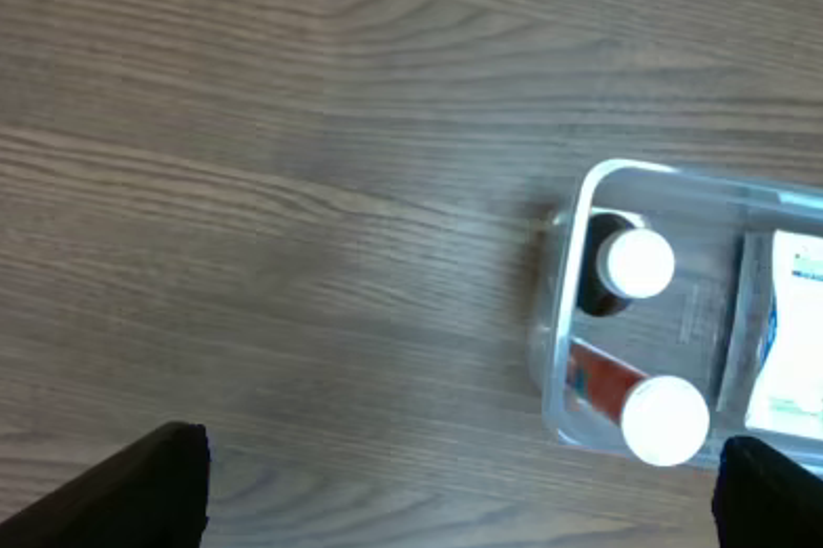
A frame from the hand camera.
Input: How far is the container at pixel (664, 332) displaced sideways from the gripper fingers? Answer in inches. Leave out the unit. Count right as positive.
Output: +4.8
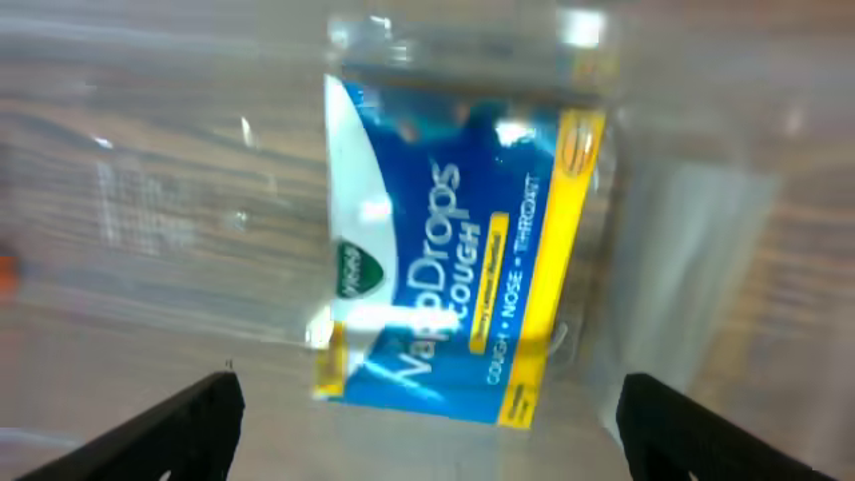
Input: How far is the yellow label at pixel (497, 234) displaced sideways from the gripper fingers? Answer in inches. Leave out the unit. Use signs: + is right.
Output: +0.8
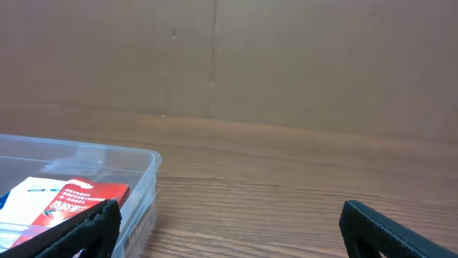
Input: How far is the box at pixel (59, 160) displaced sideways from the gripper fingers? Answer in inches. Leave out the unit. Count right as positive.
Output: -9.1
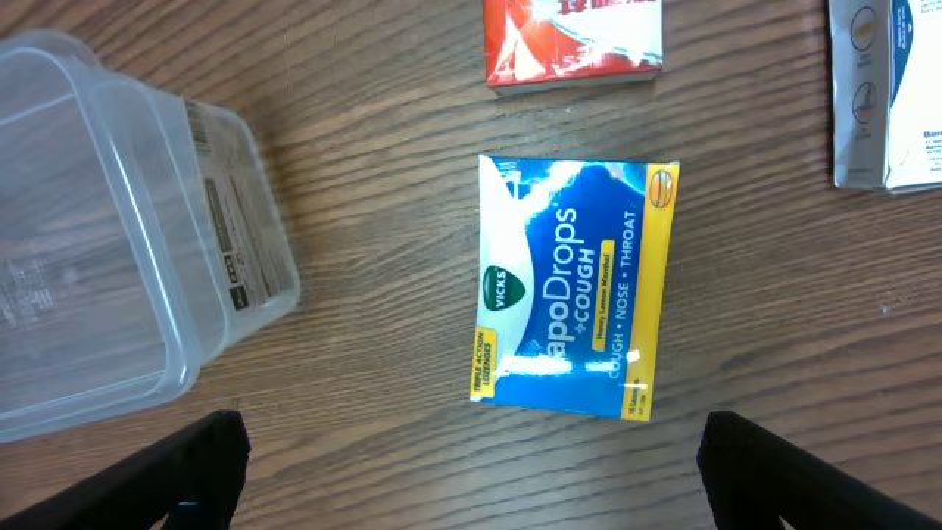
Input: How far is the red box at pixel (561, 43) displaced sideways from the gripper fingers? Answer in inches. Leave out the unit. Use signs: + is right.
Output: +1.5
